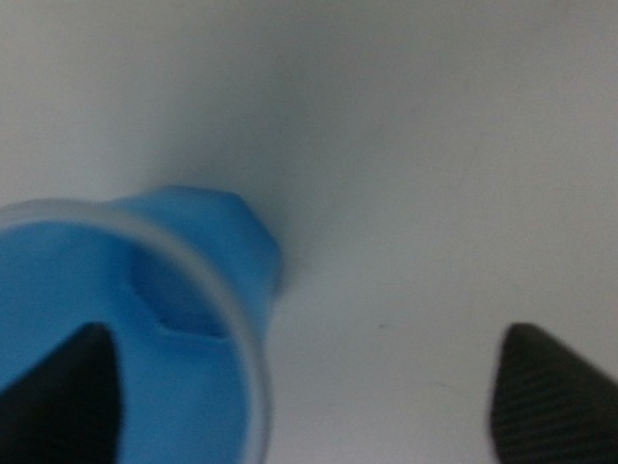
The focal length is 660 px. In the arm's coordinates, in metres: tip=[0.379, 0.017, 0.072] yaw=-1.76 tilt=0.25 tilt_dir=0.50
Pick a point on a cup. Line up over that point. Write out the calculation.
Cup: pixel (37, 304)
Where the gripper would land: (326, 288)
Error right in the picture ≈ -0.068 m
Error up in the picture ≈ 0.002 m
Picture right, in the arm's axes = (cos(yaw), sin(yaw)) = (cos(-1.76), sin(-1.76)) = (-0.188, -0.982)
Picture up, in the arm's axes = (-sin(yaw), cos(yaw)) = (0.982, -0.188)
Move = error right × picture right + error up × picture up = -0.068 × (-0.188, -0.982) + 0.002 × (0.982, -0.188) = (0.015, 0.066) m
Target = tip + move = (0.379, 0.017) + (0.015, 0.066) = (0.394, 0.083) m
Distance to move = √(0.015² + 0.066²) = 0.068 m
Lined up before moving (within 0.02 m)? 0.068 ≥ 0.02, so no
